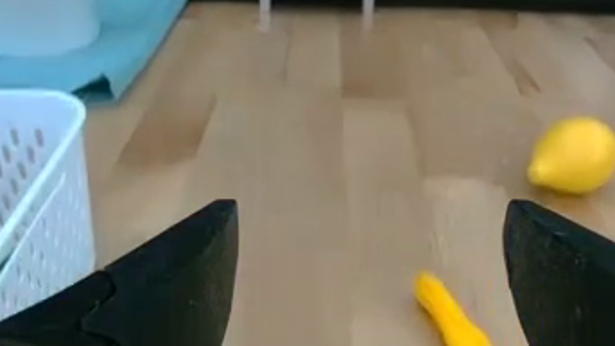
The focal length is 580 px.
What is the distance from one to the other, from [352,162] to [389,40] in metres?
0.206

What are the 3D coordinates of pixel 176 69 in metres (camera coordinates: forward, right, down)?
(0.468, -0.106, -0.085)

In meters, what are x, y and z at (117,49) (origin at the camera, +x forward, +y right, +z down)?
(0.459, -0.151, -0.099)

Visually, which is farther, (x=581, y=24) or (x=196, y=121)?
(x=581, y=24)

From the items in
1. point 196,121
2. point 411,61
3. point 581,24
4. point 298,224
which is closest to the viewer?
point 298,224

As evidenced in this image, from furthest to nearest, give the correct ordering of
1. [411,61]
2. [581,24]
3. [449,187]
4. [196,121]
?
[581,24], [411,61], [196,121], [449,187]

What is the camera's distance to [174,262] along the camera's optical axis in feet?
0.259

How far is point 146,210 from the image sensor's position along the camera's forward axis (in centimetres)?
32.1

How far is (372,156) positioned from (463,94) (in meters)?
0.119

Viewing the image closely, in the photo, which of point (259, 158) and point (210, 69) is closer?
point (259, 158)

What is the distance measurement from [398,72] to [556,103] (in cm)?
12.4

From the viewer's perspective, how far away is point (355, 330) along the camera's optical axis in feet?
0.840

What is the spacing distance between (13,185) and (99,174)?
7.4 cm

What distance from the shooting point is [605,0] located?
1.963 ft

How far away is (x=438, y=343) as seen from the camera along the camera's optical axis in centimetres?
25.1

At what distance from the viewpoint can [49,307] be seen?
0.068 meters

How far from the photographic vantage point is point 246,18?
562mm

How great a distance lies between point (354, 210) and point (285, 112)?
4.60 inches

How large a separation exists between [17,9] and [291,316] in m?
0.345

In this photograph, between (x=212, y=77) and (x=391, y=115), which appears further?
(x=212, y=77)

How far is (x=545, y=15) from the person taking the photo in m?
0.593

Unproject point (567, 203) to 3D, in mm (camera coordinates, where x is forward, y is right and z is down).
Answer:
(332, 150, 17)

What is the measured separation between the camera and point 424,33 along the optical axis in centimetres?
54.2
